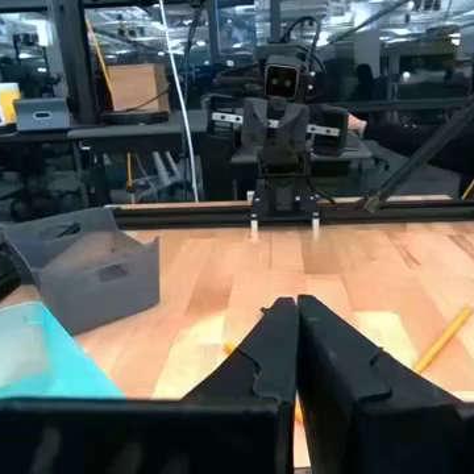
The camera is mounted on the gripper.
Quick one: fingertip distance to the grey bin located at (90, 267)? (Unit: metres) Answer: My estimate: 0.369 m.
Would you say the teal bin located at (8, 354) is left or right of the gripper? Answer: Should be left.
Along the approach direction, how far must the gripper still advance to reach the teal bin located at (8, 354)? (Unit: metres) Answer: I'd say 0.223 m.
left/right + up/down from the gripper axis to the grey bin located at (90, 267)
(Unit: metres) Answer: The alignment correction needed for the grey bin located at (90, 267) in the gripper's frame is 0.181 m left and 0.117 m down.
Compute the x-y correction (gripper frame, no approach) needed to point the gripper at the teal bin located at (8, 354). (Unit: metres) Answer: The gripper should go 0.233 m left and 0.169 m down.
